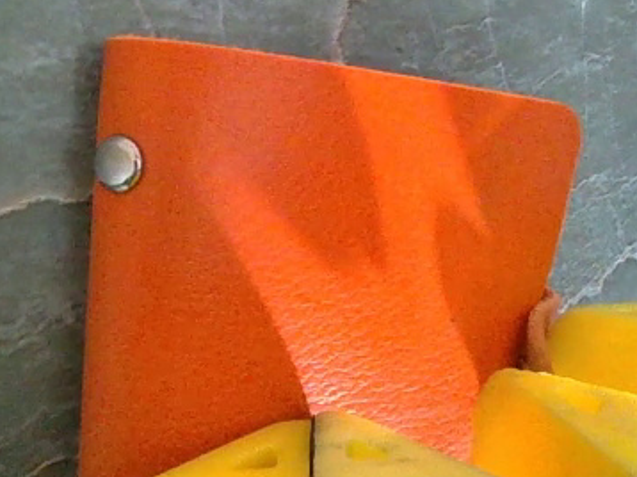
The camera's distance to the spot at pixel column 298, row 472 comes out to 76 millimetres.
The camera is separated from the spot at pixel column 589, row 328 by 119 millimetres.
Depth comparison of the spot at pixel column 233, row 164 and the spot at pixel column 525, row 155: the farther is the spot at pixel column 525, row 155.
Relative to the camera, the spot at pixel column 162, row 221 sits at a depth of 78 millimetres.
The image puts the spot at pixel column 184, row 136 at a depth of 77 millimetres.
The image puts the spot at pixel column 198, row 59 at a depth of 76 millimetres.
